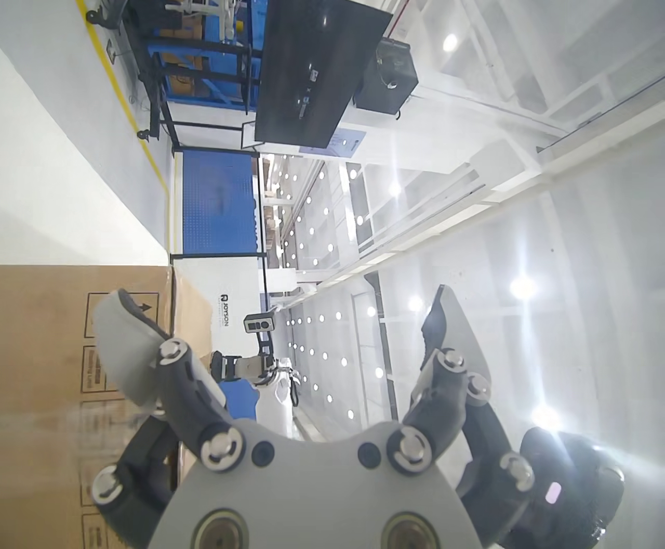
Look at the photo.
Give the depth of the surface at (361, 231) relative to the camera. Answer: 5.56 metres
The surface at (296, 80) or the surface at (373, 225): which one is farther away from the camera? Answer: the surface at (373, 225)
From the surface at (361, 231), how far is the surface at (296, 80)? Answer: 3.78 metres
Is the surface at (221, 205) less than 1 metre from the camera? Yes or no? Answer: no
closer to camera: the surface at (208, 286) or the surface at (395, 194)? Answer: the surface at (208, 286)
